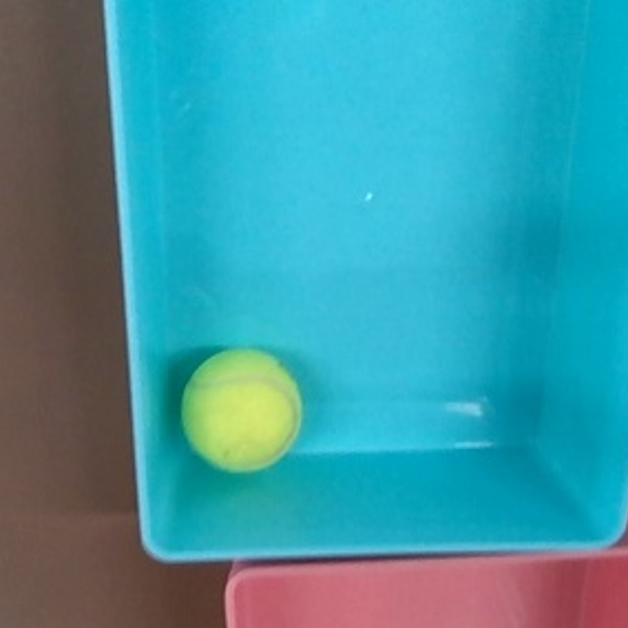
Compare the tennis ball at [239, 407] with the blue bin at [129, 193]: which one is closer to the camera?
blue bin

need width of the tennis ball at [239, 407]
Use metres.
0.066

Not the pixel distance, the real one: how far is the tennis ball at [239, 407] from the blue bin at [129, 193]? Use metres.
0.135

